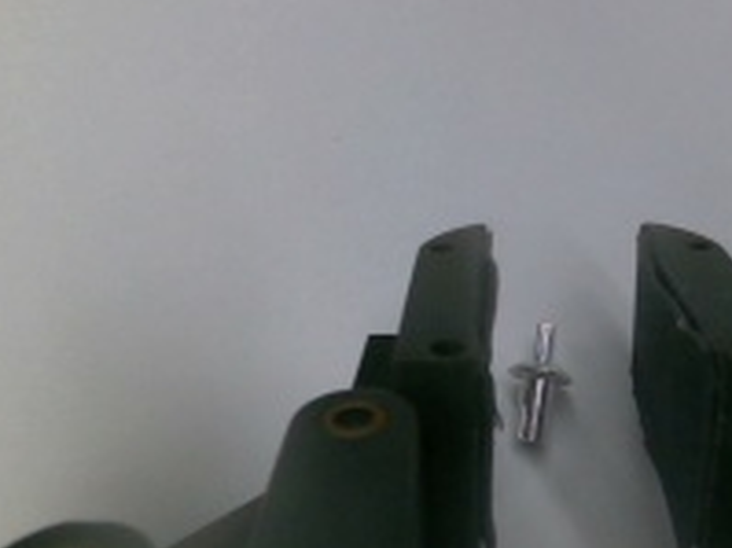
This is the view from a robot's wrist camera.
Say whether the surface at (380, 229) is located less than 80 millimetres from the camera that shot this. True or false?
False.
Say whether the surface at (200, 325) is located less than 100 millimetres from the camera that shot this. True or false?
False.
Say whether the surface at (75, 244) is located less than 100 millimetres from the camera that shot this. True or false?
False.
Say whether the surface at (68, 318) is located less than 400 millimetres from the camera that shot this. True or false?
True.
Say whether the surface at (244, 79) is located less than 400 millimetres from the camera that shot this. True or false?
True.
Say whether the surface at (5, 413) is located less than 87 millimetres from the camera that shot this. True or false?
False.
